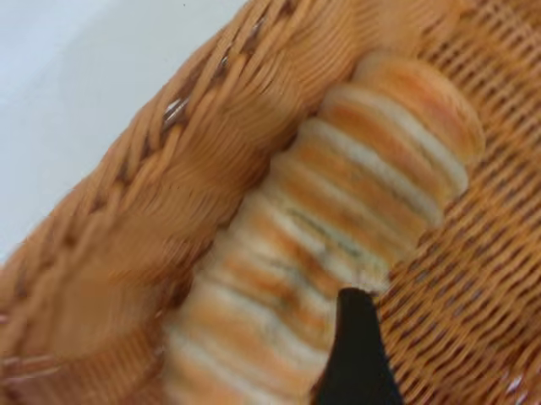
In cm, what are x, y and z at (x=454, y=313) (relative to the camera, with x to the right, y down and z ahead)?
(7.8, 4.6, 22.7)

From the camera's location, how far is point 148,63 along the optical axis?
0.231m

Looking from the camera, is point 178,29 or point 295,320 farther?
point 178,29

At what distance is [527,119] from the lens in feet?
0.727

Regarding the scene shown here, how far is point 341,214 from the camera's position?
0.580 feet

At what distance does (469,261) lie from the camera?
0.740 ft

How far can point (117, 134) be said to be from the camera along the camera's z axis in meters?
0.232

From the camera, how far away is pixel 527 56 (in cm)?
22.0

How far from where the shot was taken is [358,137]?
6.92 inches

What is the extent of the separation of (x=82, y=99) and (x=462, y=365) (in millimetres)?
204

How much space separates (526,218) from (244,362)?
13.7 cm

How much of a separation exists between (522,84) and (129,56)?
0.556 ft

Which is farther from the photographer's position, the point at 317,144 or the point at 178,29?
the point at 178,29

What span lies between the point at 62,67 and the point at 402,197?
0.158 m

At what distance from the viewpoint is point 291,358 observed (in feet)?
0.568

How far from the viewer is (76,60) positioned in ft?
0.758

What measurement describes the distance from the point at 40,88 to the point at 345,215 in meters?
0.150

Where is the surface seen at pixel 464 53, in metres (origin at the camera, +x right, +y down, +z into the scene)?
(0.079, -0.065, 0.219)

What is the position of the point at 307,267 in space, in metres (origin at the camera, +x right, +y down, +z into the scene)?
(0.011, 0.020, 0.176)

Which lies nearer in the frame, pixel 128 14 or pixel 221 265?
pixel 221 265
